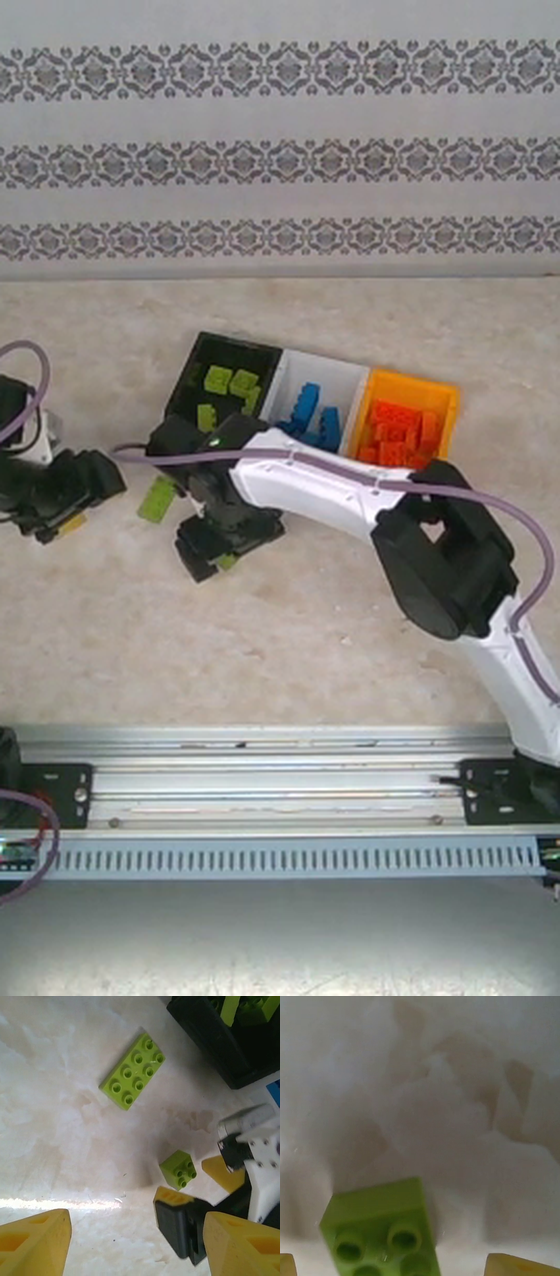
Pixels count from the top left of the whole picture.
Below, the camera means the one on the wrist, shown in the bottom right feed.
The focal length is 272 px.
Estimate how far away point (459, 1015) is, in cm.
7.4
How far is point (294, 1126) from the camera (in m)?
0.087
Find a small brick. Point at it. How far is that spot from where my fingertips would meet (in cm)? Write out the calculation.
Where the fingertips would meet: at (391, 1266), depth ≈ 9.3 cm
Small brick: at (383, 1237), depth ≈ 7.9 cm
Forward = object depth − fingertip depth = 7.9 − 9.3 = -1.4 cm
Right of the fingertips ≈ -0.2 cm
Down from the fingertips ≈ -1.4 cm
Total distance = √(forward² + right² + down²) = √((-1.4)² + (-0.2)² + (-1.4)²) = 2.0 cm
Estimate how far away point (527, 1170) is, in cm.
9.1
